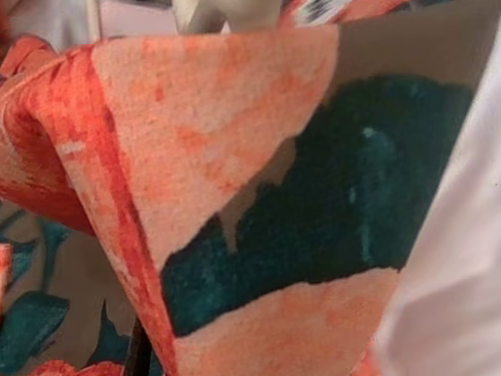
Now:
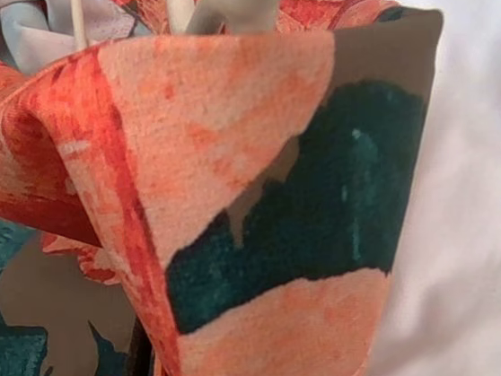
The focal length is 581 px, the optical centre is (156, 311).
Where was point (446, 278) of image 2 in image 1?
out of view
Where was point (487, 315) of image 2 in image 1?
out of view
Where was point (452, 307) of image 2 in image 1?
out of view
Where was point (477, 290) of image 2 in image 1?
out of view
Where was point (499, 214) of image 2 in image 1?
out of view
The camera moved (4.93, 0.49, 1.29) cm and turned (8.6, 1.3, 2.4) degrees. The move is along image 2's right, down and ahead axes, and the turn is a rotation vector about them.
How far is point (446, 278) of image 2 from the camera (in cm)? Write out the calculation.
Same point in image 1: out of view, so can't triangulate
Depth ~ 20.5 cm
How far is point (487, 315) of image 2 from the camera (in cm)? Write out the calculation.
Same point in image 1: out of view, so can't triangulate
Depth ~ 19.6 cm
